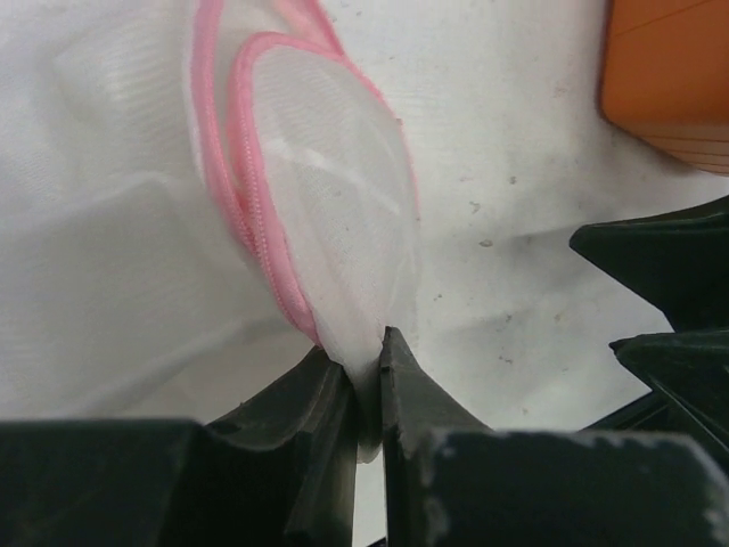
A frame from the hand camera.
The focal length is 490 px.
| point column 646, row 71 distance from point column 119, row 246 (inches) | 12.4 |
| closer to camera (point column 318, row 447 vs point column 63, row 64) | point column 318, row 447 |
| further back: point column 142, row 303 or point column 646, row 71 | point column 646, row 71 |
